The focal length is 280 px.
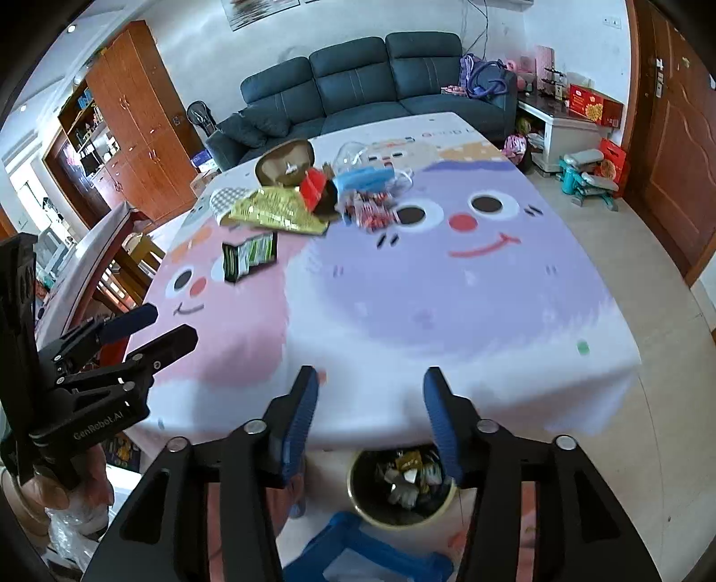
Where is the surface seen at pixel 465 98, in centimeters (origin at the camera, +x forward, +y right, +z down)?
(146.1, 67.0, -143.4)

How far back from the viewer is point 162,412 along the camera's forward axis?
9.40 inches

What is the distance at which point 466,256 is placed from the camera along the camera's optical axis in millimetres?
278

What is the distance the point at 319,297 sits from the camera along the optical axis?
0.284 metres

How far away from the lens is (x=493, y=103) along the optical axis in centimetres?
140.0

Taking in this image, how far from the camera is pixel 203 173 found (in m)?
2.051

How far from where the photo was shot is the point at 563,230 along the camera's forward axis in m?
0.275

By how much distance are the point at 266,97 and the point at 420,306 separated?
237.1 centimetres

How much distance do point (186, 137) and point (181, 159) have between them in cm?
22.9

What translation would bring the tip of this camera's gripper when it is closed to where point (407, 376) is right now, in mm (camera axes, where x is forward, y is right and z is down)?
(98, 31, 25)

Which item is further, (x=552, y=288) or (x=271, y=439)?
(x=552, y=288)

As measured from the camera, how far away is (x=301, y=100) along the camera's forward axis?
1.683 m

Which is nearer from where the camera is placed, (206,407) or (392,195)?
(206,407)

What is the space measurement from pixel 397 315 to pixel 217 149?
1.966 m

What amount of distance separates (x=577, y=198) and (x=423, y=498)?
1830 mm

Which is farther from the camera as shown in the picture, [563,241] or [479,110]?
[479,110]

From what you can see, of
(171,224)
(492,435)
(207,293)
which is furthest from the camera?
(171,224)

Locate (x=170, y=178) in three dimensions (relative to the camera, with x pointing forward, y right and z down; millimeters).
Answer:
(2106, -2081, -1297)

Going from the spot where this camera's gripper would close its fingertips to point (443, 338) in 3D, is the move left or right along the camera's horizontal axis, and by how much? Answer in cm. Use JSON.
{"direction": "right", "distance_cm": 6.4}

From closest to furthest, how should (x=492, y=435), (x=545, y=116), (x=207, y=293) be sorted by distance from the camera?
(x=492, y=435) < (x=207, y=293) < (x=545, y=116)

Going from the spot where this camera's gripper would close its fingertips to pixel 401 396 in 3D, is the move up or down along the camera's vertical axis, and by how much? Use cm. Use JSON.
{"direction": "down", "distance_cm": 4.0}

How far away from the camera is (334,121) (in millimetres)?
1633

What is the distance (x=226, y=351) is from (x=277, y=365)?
0.069 metres

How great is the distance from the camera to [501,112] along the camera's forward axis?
4.527ft

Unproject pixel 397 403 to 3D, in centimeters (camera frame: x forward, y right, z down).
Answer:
(21.6, 2.2, 8.2)

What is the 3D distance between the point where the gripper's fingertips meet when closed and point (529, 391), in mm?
152

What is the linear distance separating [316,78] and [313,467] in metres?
2.479
